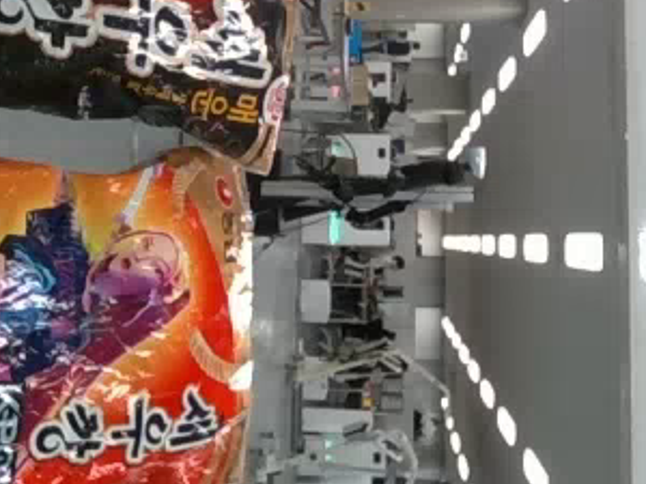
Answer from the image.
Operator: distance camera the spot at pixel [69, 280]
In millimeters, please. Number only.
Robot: 360
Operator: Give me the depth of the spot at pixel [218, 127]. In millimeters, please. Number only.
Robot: 400
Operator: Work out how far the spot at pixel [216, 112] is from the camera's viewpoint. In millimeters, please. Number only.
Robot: 394
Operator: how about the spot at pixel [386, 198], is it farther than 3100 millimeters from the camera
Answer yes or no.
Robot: Yes.
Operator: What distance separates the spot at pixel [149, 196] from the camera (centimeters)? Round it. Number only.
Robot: 38
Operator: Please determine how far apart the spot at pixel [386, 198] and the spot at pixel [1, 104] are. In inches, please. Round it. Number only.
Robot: 163
